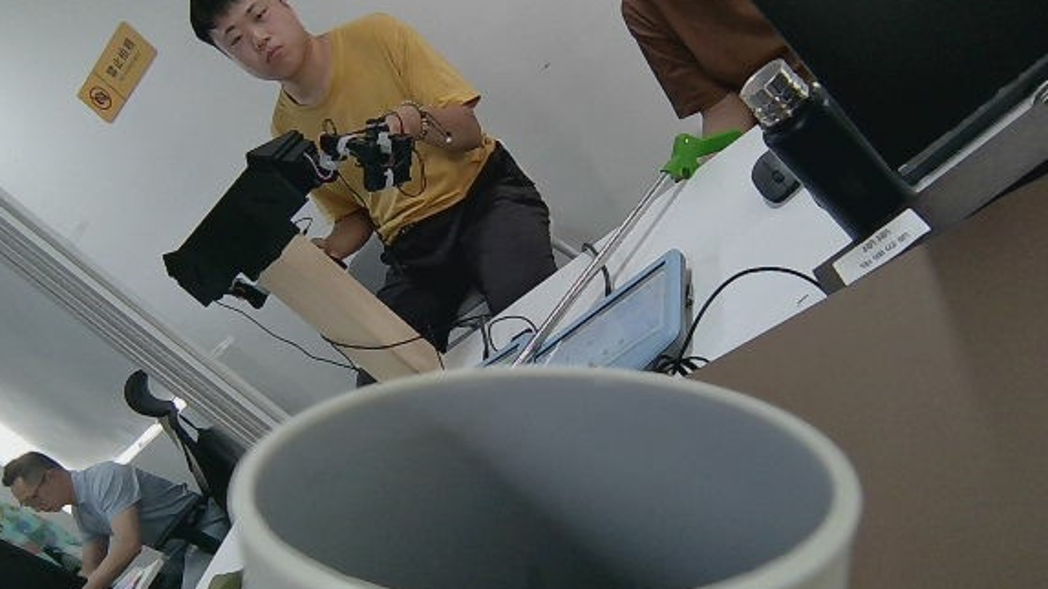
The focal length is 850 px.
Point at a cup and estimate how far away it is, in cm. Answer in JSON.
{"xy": [509, 566], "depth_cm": 16.0}
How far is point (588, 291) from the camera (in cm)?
134.2
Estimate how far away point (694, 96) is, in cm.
166.6
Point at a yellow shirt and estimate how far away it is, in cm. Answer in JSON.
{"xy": [383, 63], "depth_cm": 193.9}
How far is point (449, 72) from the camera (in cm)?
192.7
